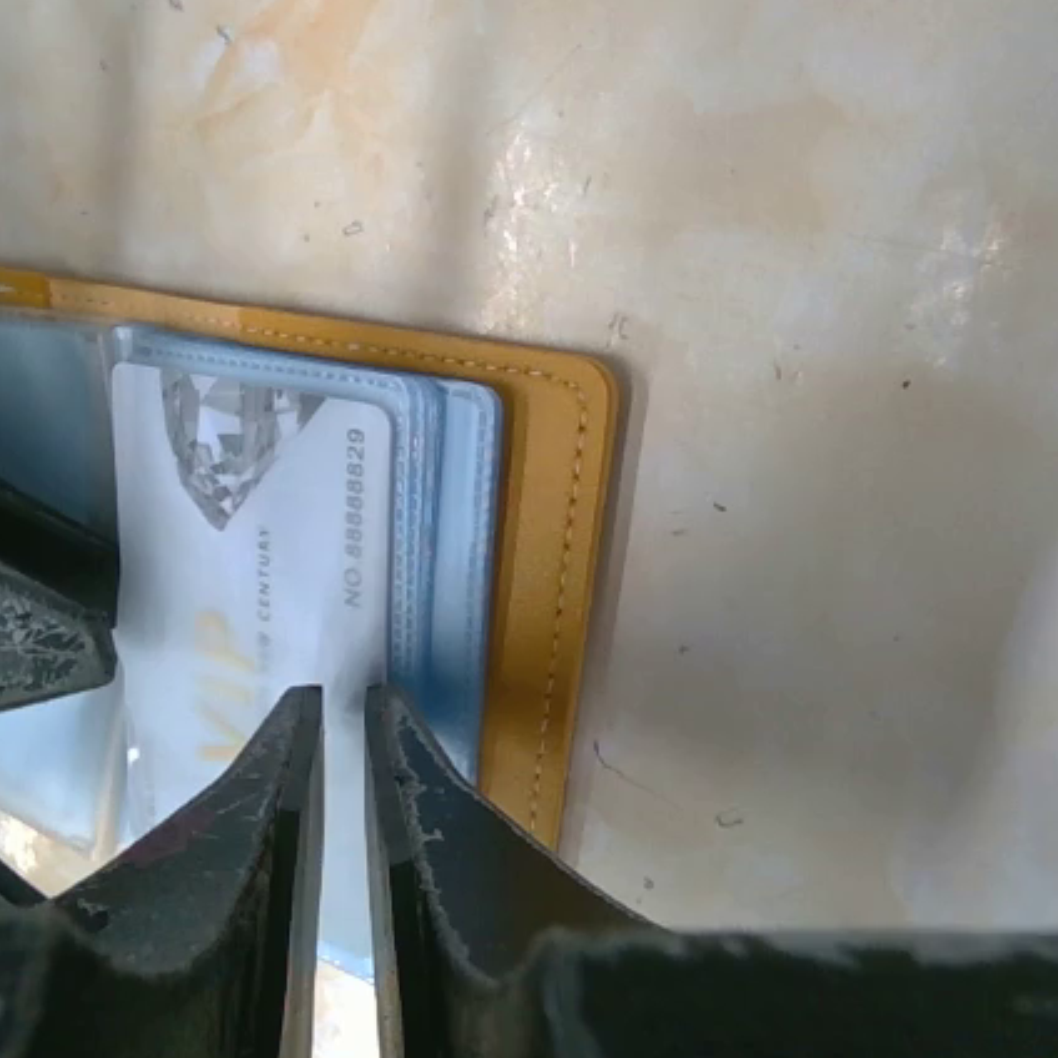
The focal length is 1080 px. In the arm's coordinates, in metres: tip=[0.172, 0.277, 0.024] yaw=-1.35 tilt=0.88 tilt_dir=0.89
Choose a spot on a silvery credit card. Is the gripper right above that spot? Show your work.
Silvery credit card: at (253, 462)
Going straight down, the gripper lands at: (354, 703)
Error right in the picture ≈ -0.015 m
Error up in the picture ≈ 0.032 m
Picture right, in the arm's axes = (cos(yaw), sin(yaw)) = (cos(-1.35), sin(-1.35)) = (0.219, -0.976)
Picture up, in the arm's axes = (-sin(yaw), cos(yaw)) = (0.976, 0.219)
Move = error right × picture right + error up × picture up = -0.015 × (0.219, -0.976) + 0.032 × (0.976, 0.219) = (0.028, 0.022) m
Goal = tip + move = (0.172, 0.277) + (0.028, 0.022) = (0.200, 0.299) m
Length of the move = √(0.028² + 0.022²) = 0.036 m
Lined up (within 0.02 m)? 0.036 ≥ 0.02, so no
